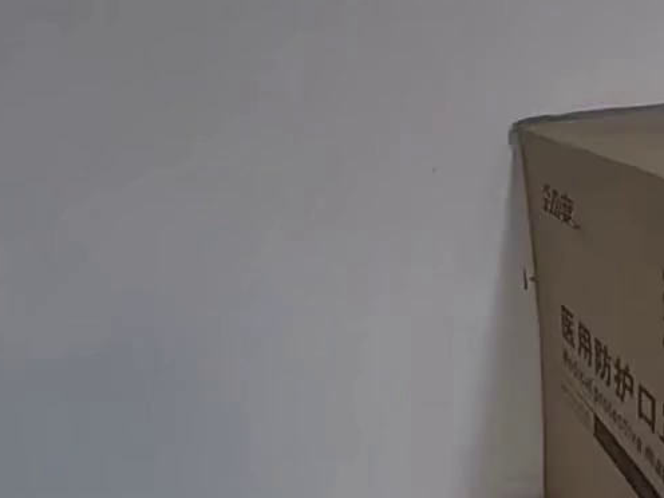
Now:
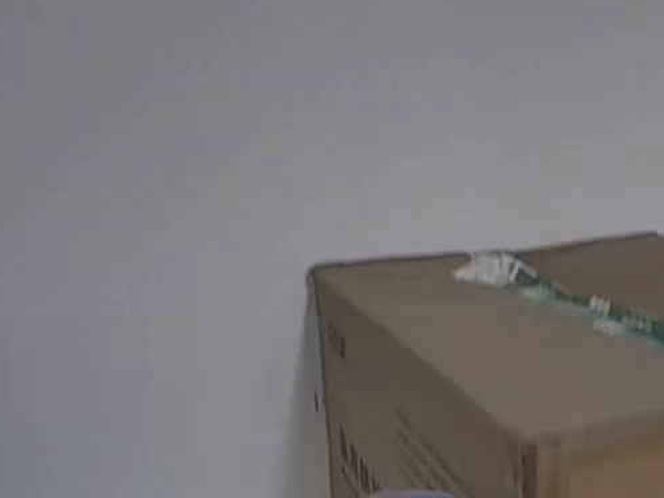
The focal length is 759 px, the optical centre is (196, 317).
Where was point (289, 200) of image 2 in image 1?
[488, 44]
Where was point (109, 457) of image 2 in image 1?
[295, 352]
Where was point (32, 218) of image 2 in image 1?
[194, 81]
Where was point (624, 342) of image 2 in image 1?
out of view
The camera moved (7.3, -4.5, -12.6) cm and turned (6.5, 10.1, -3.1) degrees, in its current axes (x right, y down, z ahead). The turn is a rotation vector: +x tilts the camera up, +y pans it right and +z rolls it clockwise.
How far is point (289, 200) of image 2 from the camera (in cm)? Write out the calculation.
In image 1: (488, 44)
Lens distortion: too large to triangulate
Depth: about 96.8 cm
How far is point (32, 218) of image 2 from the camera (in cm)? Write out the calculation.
In image 1: (194, 81)
Lens distortion: too large to triangulate
Depth: about 95.1 cm
